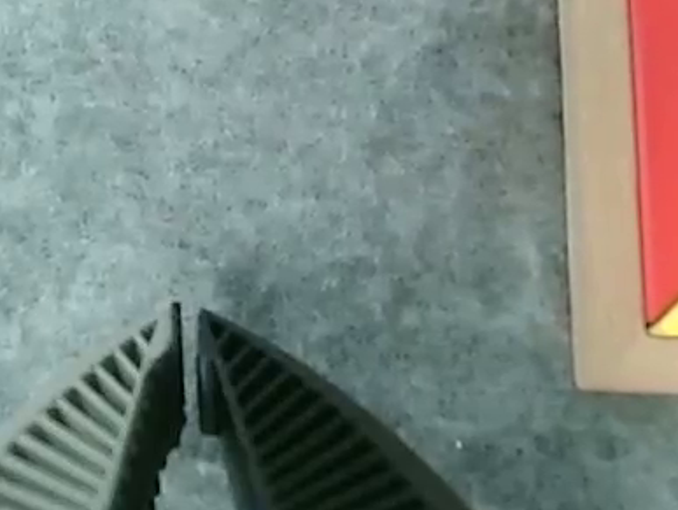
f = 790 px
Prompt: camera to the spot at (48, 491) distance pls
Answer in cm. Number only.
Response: 8.9

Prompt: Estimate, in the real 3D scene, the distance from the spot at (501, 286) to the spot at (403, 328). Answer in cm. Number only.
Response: 2.0

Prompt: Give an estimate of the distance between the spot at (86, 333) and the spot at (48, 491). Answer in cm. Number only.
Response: 6.3

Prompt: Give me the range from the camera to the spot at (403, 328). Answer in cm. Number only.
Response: 15.1

